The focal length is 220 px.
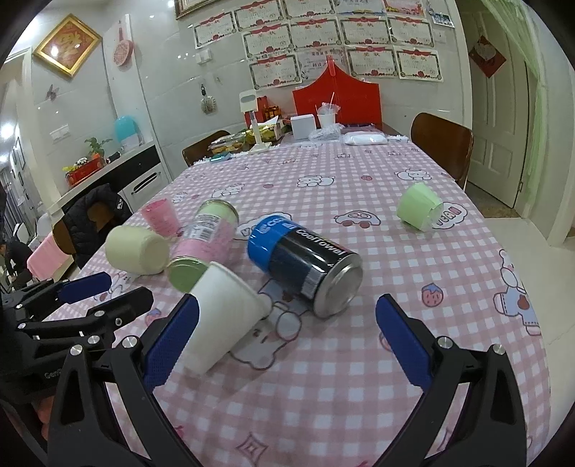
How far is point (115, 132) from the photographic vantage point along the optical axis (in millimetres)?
1169

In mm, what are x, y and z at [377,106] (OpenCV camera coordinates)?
(422, -595, 856)

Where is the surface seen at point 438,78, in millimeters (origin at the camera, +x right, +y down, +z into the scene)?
(856, -878, 798)

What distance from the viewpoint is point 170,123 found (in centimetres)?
126.4

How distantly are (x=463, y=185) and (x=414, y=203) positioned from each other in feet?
1.820

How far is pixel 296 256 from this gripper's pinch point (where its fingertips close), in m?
0.063

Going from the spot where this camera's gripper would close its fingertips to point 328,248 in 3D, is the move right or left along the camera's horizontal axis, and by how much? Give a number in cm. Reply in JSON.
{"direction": "right", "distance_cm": 3.3}

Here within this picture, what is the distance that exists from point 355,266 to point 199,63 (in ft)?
4.833

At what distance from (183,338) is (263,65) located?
52.46 inches

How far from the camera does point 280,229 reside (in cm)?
22.2

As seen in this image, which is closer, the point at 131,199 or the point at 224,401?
the point at 224,401

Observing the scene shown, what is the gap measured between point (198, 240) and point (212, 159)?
0.613m

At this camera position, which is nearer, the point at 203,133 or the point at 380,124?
the point at 380,124

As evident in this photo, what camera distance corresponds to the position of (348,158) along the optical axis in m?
0.539

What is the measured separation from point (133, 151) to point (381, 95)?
5.198 ft

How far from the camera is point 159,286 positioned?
0.279 meters

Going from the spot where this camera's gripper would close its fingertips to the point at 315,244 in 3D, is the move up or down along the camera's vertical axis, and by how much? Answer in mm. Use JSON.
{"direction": "up", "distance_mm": 27}

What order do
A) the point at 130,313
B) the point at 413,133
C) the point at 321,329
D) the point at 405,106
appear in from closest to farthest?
the point at 130,313 → the point at 321,329 → the point at 413,133 → the point at 405,106

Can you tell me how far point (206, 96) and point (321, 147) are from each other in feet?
3.151

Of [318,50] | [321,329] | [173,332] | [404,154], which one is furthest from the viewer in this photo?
[318,50]

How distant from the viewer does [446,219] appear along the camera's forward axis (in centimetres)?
27.6

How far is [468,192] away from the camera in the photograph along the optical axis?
1.556 m

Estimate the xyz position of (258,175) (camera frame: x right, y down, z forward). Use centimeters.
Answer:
(-7.5, -15.0, 55.5)

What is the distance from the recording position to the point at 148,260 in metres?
0.273

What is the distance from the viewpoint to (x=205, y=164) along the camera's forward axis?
0.785m

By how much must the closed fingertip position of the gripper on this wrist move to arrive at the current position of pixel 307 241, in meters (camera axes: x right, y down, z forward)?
(0.017, -0.029, 0.068)

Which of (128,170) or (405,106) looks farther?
(128,170)
